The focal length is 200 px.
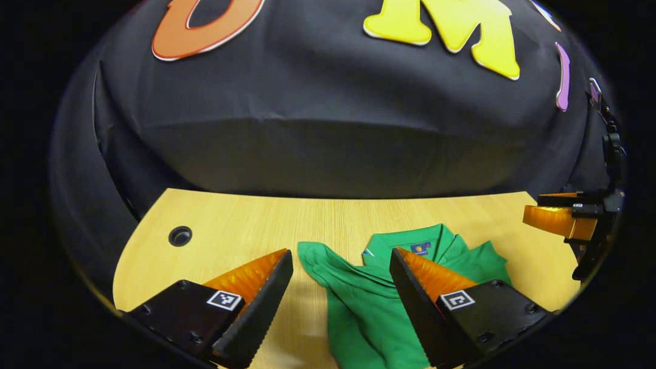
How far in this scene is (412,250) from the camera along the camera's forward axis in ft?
0.918

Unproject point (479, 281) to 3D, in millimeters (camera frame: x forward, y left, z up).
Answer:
(200, -236, -183)

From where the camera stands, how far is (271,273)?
11.0cm

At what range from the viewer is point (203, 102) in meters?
0.248

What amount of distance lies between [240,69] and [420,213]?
43.3cm

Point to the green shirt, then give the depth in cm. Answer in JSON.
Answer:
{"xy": [369, 313], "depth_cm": 19.2}

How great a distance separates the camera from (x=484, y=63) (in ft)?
0.640

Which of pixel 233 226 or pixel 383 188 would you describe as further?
pixel 383 188

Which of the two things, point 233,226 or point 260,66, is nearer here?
point 260,66

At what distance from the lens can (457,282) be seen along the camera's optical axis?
0.261 ft

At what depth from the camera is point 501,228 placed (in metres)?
0.290

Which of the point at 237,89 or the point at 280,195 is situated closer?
the point at 237,89

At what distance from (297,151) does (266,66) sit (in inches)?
6.60

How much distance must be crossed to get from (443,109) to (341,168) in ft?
0.719

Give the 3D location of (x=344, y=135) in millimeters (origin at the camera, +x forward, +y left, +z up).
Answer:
(297, -25, 88)

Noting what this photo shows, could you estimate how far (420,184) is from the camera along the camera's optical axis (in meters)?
0.371

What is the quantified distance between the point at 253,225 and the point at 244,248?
5.5cm

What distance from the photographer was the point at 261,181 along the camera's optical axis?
357mm
